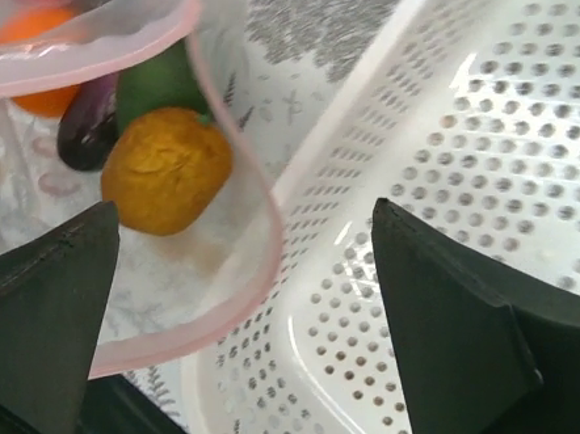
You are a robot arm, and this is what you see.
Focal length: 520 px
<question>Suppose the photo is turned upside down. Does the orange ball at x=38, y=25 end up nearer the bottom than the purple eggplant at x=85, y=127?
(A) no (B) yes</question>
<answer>B</answer>
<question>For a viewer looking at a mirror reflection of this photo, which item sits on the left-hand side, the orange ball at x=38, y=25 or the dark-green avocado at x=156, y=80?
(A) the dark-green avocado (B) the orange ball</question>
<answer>A</answer>
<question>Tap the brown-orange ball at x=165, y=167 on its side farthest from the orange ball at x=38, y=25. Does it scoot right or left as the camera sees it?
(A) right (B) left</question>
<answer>B</answer>
